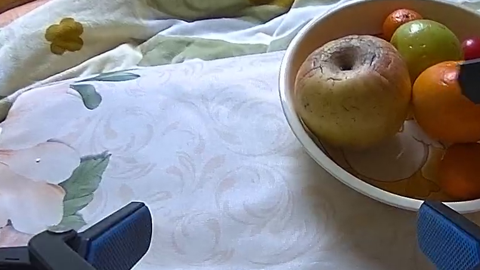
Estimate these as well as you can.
Question: In this photo, which edge of the large orange located at (444, 112) faces toward the large brownish apple located at (351, 85): right or left?
Answer: left

Question: Pick the item nearer the photo's right edge: the large orange located at (444, 112) or the large brownish apple located at (351, 85)?
Answer: the large orange

